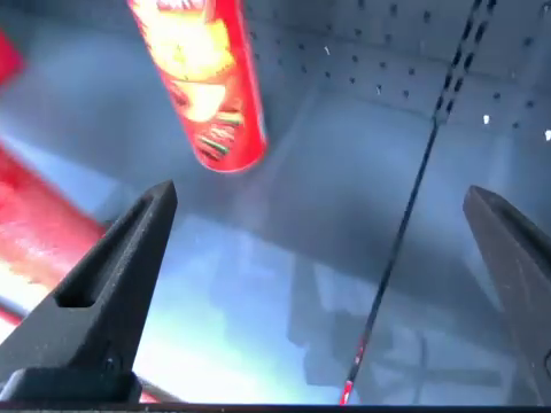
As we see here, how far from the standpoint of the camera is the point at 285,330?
0.269 m

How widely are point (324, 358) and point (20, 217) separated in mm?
205

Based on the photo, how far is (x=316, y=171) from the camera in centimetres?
33.9

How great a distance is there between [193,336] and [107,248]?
0.665 feet

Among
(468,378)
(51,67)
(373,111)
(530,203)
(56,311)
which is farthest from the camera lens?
(51,67)

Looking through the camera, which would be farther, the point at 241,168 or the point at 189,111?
the point at 241,168

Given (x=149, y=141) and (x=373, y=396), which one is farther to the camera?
(x=149, y=141)

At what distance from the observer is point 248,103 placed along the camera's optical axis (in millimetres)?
291

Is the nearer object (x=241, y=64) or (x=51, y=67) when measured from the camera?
(x=241, y=64)

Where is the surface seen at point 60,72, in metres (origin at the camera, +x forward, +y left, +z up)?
(0.447, 0.247, 0.154)

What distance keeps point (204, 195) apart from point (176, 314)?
105 mm

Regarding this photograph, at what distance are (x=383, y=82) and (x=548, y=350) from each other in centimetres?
30.3

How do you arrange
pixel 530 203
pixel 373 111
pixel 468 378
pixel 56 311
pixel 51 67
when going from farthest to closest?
pixel 51 67 → pixel 373 111 → pixel 530 203 → pixel 468 378 → pixel 56 311

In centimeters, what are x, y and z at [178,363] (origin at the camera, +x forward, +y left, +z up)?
(26.9, 6.8, -11.0)

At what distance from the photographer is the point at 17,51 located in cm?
47.1

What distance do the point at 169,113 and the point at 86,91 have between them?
111 millimetres

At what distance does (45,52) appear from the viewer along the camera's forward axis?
46.7cm

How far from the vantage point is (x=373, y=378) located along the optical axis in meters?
0.246

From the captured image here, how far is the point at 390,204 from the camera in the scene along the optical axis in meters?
0.312

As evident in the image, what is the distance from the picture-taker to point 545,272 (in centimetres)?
8.0

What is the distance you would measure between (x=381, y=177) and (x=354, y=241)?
68 mm

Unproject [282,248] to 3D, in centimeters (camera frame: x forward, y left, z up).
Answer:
(30.3, -0.6, -3.4)

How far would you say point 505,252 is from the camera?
3.73 inches
